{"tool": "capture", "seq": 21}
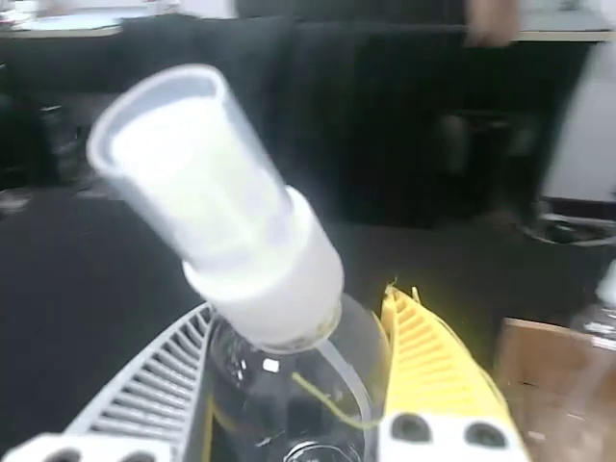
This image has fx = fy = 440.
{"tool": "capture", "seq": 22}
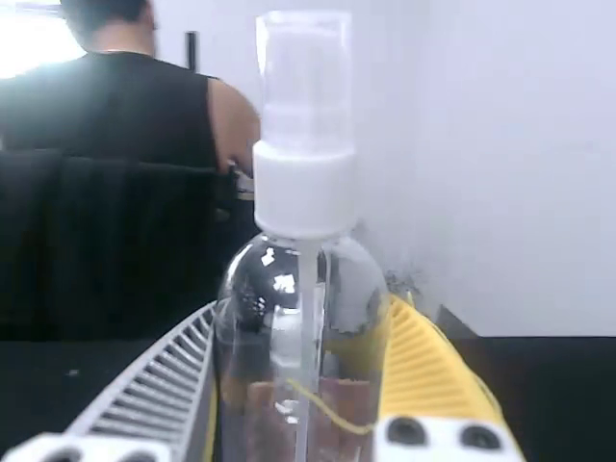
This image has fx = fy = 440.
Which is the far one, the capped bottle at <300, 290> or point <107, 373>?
point <107, 373>
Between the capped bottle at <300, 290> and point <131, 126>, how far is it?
578 mm
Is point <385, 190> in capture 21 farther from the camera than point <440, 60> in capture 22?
no
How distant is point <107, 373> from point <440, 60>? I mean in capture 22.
1401 mm
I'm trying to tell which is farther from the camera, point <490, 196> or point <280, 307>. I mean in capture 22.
point <490, 196>
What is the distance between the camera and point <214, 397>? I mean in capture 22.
102 mm
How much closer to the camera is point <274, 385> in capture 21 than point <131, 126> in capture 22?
512 mm
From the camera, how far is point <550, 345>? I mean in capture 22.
515 mm
